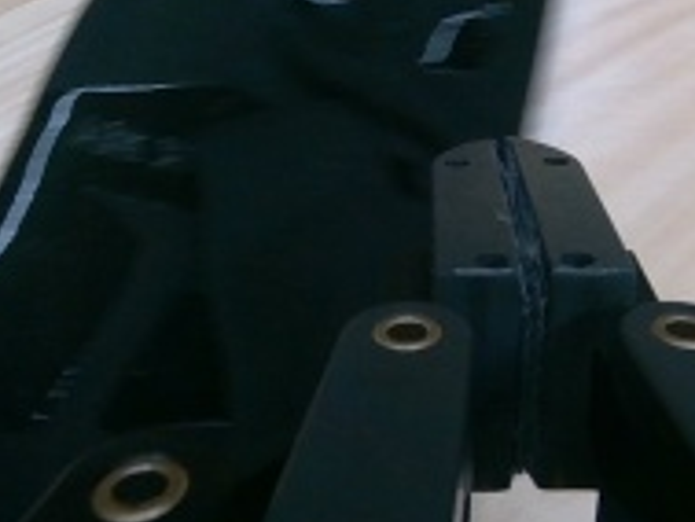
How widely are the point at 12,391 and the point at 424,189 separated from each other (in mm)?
81

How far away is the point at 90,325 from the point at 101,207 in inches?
0.89

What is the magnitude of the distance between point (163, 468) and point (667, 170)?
5.57 inches

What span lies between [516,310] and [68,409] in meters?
0.091

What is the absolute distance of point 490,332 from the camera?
0.279 feet

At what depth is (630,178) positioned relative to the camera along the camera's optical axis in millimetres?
171

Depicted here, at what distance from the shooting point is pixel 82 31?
0.545ft

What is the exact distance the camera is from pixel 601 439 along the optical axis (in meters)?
0.082

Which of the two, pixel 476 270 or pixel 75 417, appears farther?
pixel 75 417

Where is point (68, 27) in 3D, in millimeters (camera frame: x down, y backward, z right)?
(-51, -181, -61)

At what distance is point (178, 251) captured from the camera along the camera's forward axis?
6.00 inches

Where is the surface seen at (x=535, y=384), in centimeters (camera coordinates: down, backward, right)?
(1.3, -8.6, 2.1)

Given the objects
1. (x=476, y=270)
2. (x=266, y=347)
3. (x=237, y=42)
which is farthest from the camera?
(x=237, y=42)

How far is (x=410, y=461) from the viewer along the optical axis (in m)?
0.061

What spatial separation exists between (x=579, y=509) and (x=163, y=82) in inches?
4.55

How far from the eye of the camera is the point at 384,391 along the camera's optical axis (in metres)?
0.069

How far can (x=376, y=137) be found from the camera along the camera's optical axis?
0.517 ft

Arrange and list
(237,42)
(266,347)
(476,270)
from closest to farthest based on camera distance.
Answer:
(476,270) < (266,347) < (237,42)

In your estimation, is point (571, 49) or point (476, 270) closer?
point (476, 270)

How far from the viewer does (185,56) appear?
16.2 cm

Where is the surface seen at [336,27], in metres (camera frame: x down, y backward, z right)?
(-0.048, -0.163, -0.002)

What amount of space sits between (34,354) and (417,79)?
8.7 cm

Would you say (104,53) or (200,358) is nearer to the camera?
(200,358)
